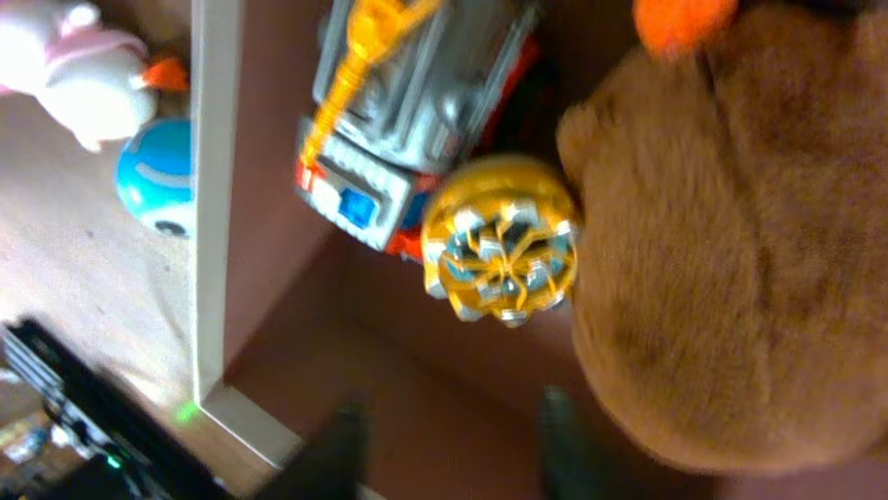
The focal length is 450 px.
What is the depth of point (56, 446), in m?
0.445
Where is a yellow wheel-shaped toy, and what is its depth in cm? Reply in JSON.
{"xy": [501, 224], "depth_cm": 12.6}
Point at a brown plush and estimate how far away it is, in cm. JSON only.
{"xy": [723, 145], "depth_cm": 8.6}
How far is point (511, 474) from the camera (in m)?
0.184
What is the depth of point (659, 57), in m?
0.104
